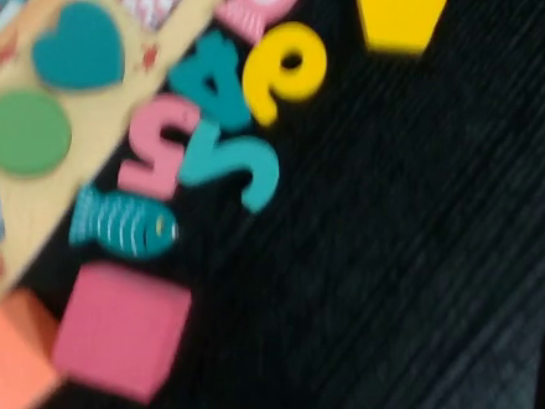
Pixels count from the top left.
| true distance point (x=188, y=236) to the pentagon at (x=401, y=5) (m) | 0.123 |
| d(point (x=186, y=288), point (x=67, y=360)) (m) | 0.049 |
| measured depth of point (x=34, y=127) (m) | 0.302 |
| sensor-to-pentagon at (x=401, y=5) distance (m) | 0.291 |
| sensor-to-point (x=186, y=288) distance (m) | 0.295 |
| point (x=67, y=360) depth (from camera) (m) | 0.277 |
